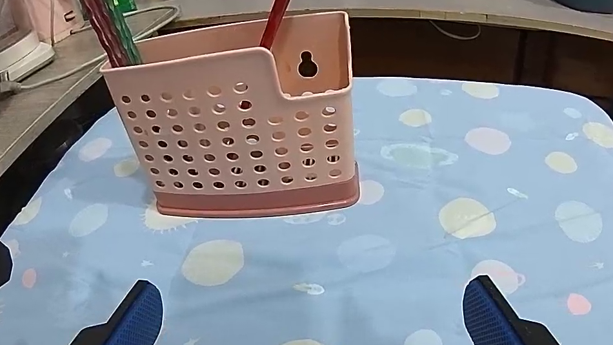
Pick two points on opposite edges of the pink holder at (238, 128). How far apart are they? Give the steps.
Real size ~ 15.9 cm
Edges: (222, 25), (243, 216)
Size in the image = sqrt((243 - 222)**2 + (216 - 25)**2) = 192 px
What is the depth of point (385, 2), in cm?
64.6
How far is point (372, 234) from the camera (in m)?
0.30
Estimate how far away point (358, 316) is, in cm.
25.2
